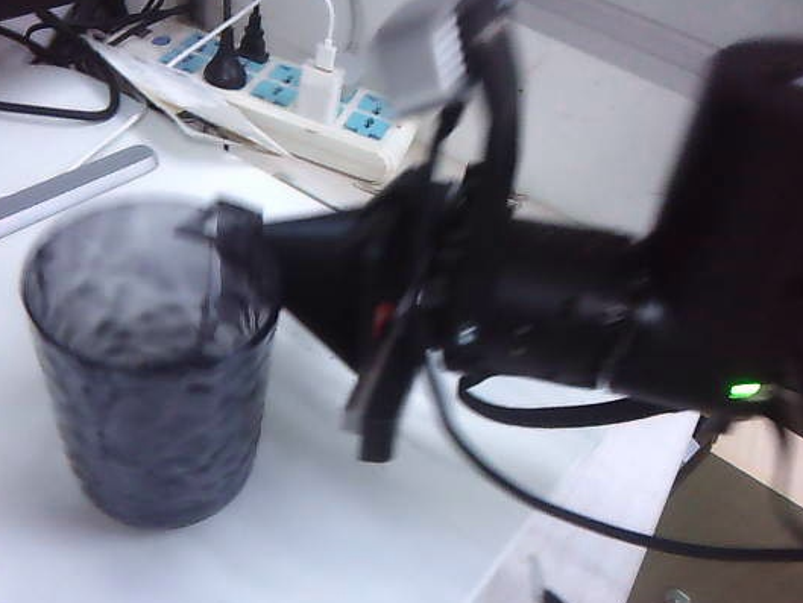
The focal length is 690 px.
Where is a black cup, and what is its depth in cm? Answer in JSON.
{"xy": [148, 383], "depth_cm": 19.7}
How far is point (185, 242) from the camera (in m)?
0.25
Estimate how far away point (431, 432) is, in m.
0.34
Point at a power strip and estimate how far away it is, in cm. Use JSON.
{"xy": [289, 114], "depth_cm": 57.3}
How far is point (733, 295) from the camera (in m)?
0.19
